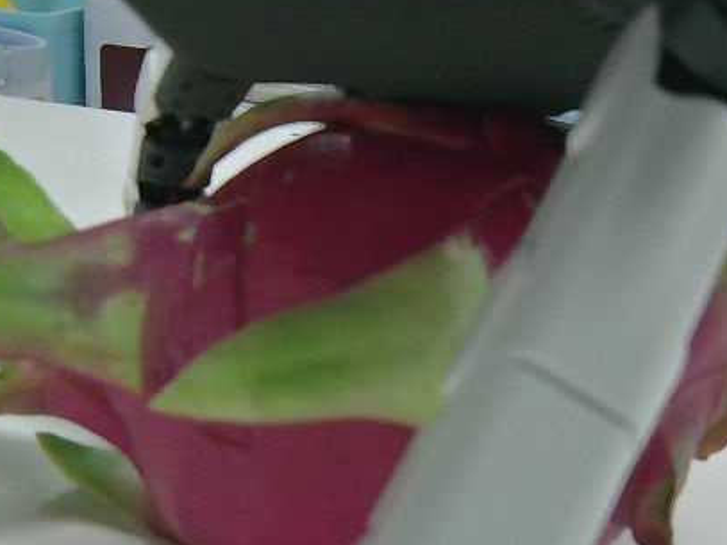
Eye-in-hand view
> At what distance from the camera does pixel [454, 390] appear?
Estimated at 7.1 cm.
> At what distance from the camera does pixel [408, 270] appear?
Estimated at 11.2 cm.
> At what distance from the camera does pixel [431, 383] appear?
Estimated at 11.1 cm.
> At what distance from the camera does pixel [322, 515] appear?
Estimated at 13.7 cm.
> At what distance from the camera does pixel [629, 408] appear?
Estimated at 6.7 cm.
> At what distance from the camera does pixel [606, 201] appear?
Estimated at 6.8 cm.
